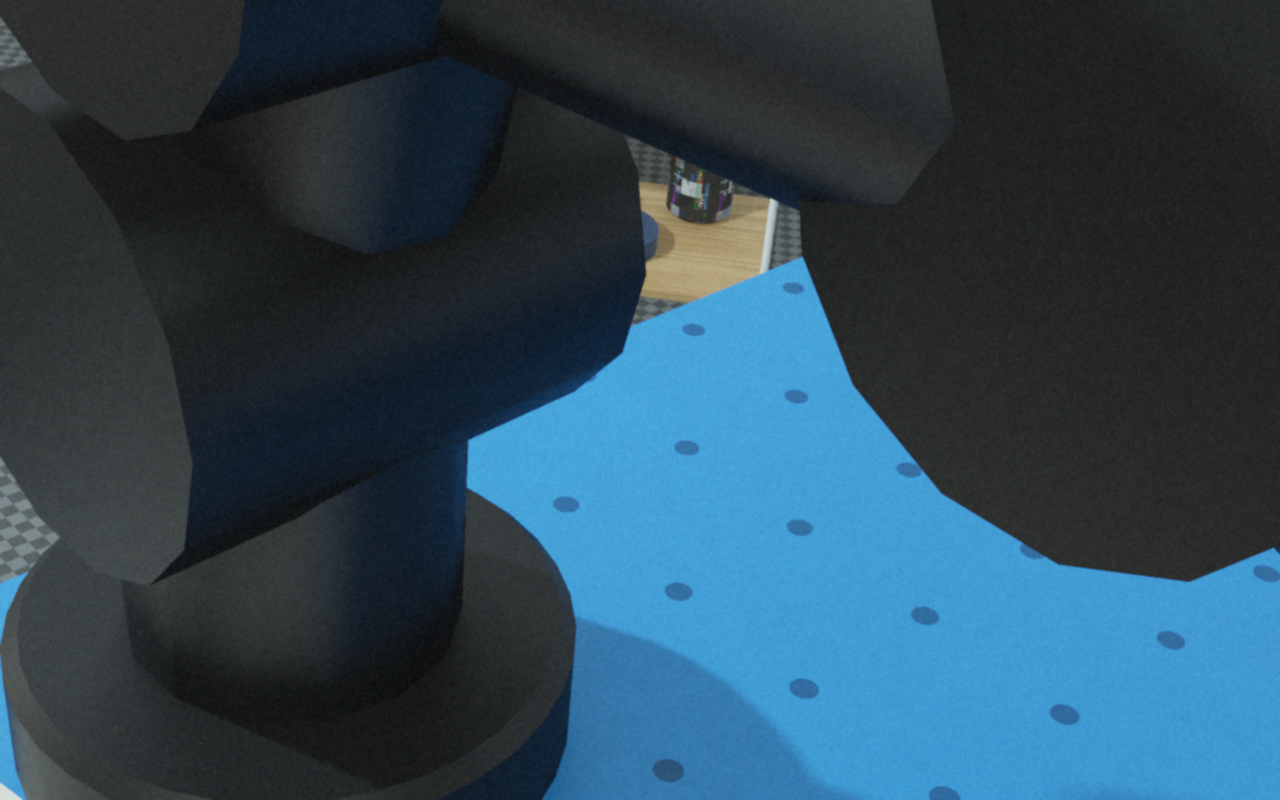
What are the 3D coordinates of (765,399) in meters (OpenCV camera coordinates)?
(0.039, 0.000, 0.581)

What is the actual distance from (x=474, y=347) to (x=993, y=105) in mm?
130

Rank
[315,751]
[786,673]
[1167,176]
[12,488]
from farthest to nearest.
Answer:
[12,488], [786,673], [315,751], [1167,176]

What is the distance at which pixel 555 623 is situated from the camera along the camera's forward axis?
0.433m

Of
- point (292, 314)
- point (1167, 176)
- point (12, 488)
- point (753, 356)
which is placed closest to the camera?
point (1167, 176)

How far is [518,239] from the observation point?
355 millimetres

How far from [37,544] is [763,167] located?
148.6 cm

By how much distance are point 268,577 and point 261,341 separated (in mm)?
73

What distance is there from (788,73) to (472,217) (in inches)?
3.79

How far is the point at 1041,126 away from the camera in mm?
252

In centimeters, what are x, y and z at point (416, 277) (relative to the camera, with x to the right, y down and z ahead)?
(-4.1, -2.2, 34.0)

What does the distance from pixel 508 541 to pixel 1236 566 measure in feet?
0.704

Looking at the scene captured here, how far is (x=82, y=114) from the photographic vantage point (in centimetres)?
31.6

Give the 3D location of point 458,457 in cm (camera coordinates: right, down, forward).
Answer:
(-3.8, 1.2, 39.7)

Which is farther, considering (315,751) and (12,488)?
(12,488)

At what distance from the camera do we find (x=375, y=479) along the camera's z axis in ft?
1.220

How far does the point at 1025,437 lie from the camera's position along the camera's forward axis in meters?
0.273

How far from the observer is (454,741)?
1.309ft

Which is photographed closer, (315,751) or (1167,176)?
(1167,176)

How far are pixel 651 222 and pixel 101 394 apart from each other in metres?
1.842

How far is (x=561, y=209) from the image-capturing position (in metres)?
0.361

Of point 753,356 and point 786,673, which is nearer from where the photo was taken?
point 786,673

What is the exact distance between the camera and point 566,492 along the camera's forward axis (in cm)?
53.4
